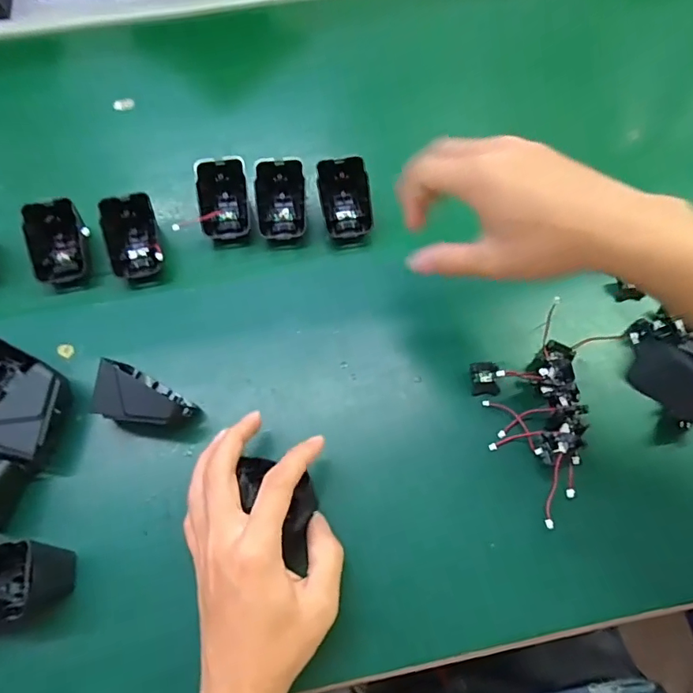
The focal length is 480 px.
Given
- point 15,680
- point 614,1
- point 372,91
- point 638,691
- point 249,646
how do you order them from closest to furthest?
point 249,646
point 15,680
point 638,691
point 614,1
point 372,91

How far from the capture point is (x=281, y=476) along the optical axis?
0.288 metres

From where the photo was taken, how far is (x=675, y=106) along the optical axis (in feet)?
2.807

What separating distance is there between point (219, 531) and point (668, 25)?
970 millimetres

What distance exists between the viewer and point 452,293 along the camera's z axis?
1.385ft

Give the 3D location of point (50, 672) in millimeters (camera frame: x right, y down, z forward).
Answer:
(-184, 203, 300)

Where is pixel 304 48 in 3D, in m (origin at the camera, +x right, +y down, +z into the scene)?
(-0.079, -0.559, 0.908)

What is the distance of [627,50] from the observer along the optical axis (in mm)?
816

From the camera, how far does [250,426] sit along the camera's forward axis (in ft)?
1.044

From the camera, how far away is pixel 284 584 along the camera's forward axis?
26.8 cm

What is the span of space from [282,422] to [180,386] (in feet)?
0.276

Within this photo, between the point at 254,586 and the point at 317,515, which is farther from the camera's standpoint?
the point at 317,515

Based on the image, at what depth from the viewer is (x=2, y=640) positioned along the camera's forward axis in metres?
0.303

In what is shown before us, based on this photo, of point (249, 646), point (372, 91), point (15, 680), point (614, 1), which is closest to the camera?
point (249, 646)

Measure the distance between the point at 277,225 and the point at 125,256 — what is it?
0.430 feet

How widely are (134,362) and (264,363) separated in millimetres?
101

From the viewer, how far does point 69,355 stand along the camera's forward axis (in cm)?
38.1

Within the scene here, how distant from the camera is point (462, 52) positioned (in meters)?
0.927

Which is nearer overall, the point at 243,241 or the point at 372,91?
the point at 243,241

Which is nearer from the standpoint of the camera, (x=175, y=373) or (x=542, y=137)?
(x=175, y=373)

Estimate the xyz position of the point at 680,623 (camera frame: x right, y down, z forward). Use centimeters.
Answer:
(66.1, 54.7, 95.7)

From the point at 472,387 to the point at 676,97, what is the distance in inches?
32.46

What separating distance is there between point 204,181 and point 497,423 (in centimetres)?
31.9
